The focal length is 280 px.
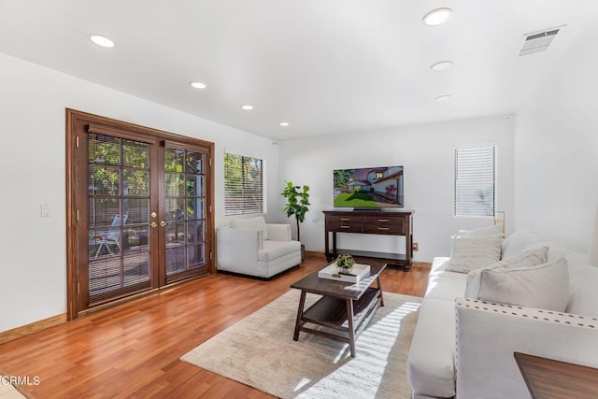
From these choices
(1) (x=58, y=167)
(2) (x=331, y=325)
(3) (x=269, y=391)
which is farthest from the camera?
(1) (x=58, y=167)

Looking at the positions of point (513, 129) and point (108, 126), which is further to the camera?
point (513, 129)

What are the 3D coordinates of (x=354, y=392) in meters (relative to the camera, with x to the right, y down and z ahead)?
(0.34, 1.18, 1.70)

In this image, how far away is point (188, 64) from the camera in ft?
8.22

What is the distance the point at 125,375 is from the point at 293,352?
3.81 ft

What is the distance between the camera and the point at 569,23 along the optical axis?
192 cm

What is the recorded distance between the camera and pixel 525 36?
2.09 m

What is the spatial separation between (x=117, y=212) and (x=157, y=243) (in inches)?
25.2

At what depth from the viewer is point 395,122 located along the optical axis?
461cm

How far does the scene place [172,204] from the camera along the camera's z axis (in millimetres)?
3805

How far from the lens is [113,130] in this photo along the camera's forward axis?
3119 mm

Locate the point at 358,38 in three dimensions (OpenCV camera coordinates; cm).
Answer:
(45, -121, 210)

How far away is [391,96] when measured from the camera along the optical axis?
337cm

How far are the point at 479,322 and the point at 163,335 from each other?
2.42 m

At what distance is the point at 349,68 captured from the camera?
260 cm

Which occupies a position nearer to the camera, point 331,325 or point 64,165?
point 331,325

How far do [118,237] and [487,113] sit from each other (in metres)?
5.19

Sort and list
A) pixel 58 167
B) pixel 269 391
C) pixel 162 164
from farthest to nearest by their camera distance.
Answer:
1. pixel 162 164
2. pixel 58 167
3. pixel 269 391

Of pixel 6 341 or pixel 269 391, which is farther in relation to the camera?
pixel 6 341

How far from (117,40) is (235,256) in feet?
9.80

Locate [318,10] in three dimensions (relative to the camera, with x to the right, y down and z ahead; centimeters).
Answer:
(12, -120, 177)

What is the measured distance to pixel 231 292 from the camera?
11.7ft

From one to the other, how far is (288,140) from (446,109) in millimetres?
3093
